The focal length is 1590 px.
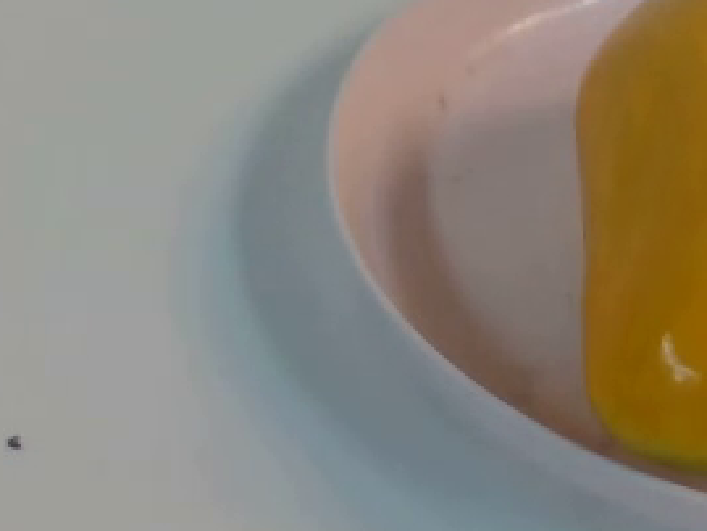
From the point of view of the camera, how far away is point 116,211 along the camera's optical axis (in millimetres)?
334

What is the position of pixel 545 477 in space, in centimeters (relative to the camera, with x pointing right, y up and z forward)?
(3.3, -3.7, 27.9)

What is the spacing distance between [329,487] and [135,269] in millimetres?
70

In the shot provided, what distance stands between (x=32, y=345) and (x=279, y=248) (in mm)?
54

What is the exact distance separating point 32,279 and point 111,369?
0.032m

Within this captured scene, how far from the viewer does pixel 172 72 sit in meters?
0.372

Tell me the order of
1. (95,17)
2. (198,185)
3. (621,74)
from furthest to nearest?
(95,17) > (198,185) > (621,74)

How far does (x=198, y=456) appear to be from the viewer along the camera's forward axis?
283 mm

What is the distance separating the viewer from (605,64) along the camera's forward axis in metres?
0.296

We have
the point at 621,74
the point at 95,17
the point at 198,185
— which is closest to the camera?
the point at 621,74

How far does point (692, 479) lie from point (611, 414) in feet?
0.060

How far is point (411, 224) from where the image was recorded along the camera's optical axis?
0.324 m

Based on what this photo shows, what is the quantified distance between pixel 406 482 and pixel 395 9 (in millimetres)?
150

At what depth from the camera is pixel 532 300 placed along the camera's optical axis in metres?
0.309

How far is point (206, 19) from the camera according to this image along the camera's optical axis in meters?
0.387

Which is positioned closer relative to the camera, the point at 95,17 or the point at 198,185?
the point at 198,185

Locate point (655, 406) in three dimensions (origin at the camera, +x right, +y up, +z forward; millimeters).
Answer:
(46, -22, 246)

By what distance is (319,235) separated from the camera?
0.327 m

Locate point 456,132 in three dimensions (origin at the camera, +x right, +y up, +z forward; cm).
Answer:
(2.2, 2.9, 34.9)

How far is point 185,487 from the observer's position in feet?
0.913

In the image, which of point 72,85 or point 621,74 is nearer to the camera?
point 621,74

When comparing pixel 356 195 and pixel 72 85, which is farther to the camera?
pixel 72 85
